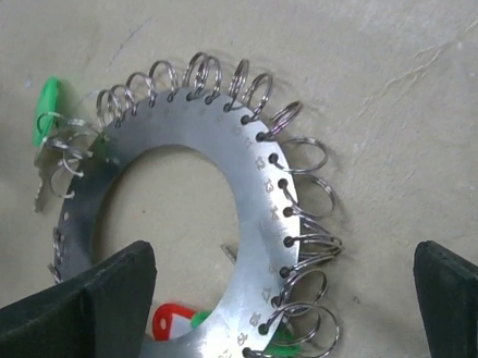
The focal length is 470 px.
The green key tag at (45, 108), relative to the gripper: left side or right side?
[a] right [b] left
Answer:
b
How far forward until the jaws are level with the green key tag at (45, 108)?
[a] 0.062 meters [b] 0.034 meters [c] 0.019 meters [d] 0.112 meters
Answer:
d
